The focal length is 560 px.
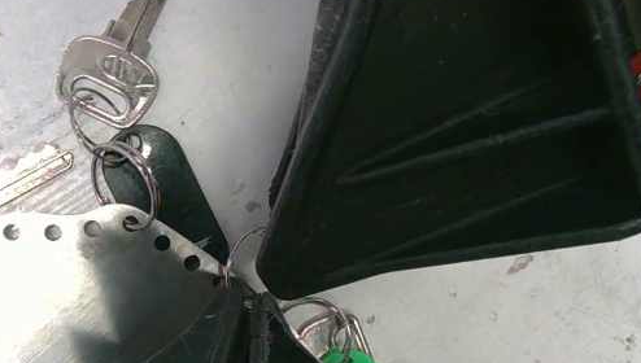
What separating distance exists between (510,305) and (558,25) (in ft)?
0.38

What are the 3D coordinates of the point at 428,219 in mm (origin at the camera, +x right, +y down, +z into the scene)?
(22, 8, 119)

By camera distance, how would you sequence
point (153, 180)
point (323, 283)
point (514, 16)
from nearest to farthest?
1. point (514, 16)
2. point (323, 283)
3. point (153, 180)

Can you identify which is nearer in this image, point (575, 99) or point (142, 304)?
point (575, 99)

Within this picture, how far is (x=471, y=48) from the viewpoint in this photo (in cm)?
10.0

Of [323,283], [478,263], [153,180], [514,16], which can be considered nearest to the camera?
[514,16]

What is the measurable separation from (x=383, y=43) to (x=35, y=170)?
0.10 metres

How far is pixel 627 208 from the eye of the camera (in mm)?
100

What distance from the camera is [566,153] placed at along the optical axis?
0.353 feet

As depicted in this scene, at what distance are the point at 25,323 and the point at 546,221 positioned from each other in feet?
0.40

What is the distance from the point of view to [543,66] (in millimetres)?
101

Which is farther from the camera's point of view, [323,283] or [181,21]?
[181,21]

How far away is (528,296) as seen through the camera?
7.47 inches

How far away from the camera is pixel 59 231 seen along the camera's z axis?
0.455 feet

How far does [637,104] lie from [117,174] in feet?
0.38

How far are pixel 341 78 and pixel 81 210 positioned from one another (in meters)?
0.08

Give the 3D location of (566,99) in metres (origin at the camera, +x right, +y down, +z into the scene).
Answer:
(0.041, -0.014, 0.100)

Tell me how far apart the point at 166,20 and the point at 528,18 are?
0.10 meters

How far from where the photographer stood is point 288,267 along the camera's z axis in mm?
126

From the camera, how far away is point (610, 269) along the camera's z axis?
0.664ft

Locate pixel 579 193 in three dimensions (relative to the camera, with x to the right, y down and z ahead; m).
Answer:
(0.047, 0.003, 0.107)

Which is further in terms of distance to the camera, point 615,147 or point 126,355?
point 126,355

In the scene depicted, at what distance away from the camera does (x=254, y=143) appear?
161 millimetres
